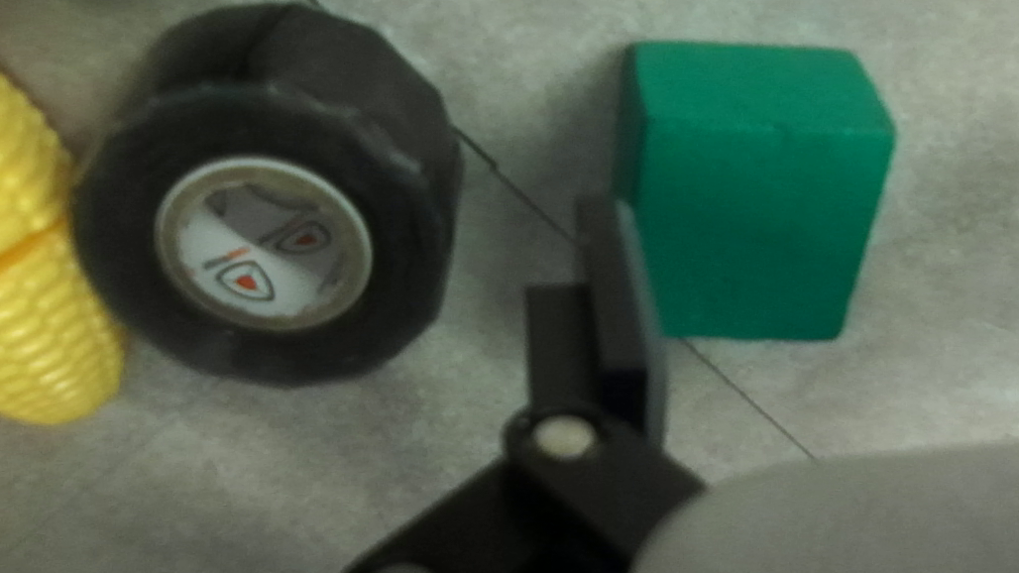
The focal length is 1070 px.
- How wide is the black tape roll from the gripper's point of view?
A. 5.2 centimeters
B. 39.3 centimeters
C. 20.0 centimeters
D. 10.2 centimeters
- A
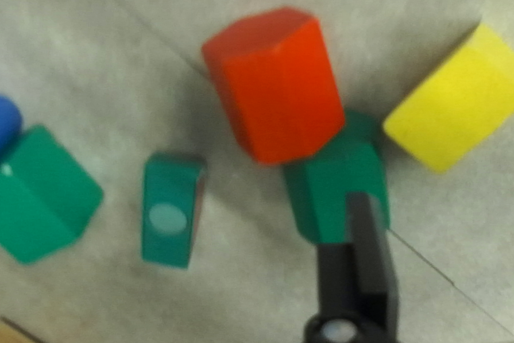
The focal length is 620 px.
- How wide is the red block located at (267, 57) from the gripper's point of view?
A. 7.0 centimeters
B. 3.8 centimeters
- B
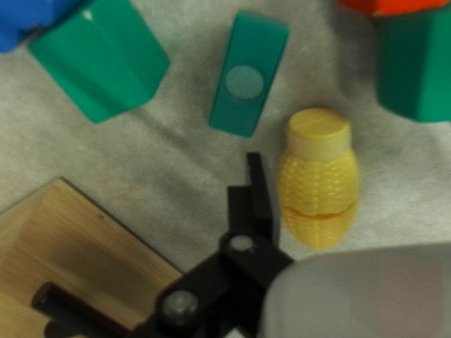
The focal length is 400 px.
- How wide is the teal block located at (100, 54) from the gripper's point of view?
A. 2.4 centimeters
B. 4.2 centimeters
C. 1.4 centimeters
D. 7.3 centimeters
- B
